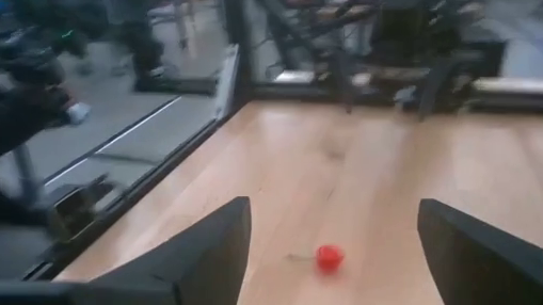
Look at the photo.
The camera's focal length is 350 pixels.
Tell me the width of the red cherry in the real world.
~2.4 cm
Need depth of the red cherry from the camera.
~31.2 cm
